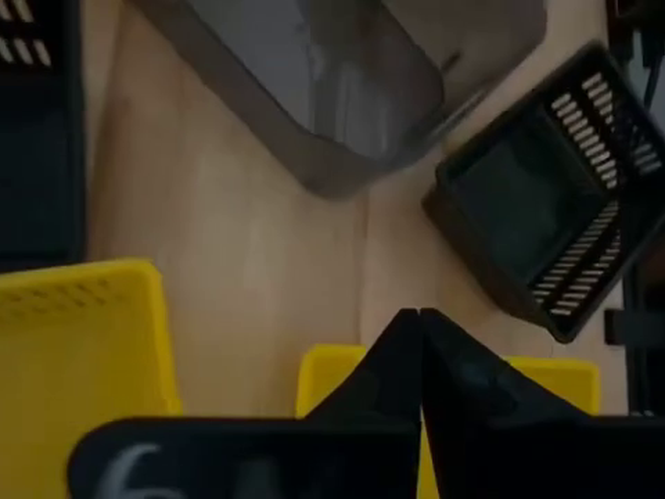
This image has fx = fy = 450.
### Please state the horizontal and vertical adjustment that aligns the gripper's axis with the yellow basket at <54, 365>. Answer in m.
The gripper should go 0.16 meters left and 0.06 meters down.

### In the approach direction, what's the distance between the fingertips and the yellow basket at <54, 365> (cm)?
Around 8 centimeters forward.

